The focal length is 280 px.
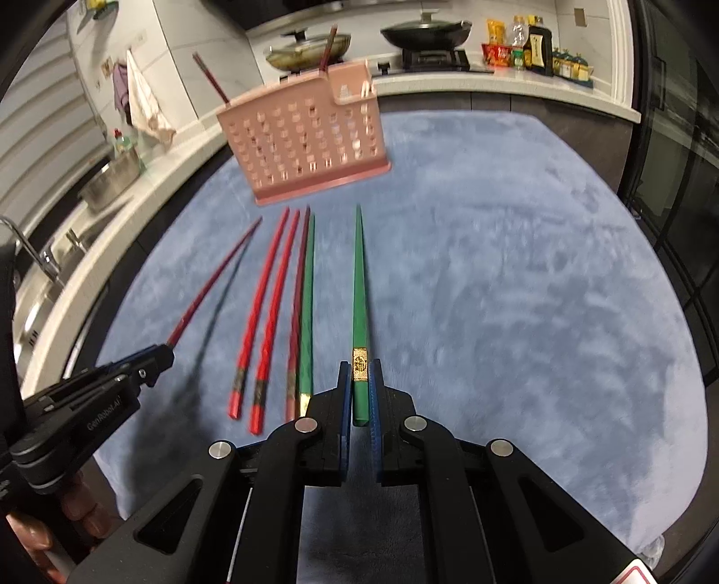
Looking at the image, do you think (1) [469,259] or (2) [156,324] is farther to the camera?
(2) [156,324]

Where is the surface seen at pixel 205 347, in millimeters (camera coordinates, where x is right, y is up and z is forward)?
(-141, -41, 221)

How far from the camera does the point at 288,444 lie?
6.5 centimetres

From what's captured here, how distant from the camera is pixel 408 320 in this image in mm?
197

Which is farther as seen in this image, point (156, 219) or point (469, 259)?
point (156, 219)

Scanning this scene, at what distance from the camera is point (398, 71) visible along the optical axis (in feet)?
2.11

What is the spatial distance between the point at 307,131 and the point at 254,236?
5.43 inches

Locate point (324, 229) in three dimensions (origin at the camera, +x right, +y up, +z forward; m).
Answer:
(-0.038, 0.075, 0.281)

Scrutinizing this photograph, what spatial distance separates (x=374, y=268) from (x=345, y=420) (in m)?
0.17

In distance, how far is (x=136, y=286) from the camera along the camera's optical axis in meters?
0.32

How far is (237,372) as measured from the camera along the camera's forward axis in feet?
0.64

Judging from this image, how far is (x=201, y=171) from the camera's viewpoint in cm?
55.1

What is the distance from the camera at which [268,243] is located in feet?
0.95

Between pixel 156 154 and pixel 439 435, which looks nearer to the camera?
pixel 439 435

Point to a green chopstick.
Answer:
(359, 287)

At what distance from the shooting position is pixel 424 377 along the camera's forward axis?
0.555 ft

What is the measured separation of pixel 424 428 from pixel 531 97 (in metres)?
0.89

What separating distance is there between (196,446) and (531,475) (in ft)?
0.71
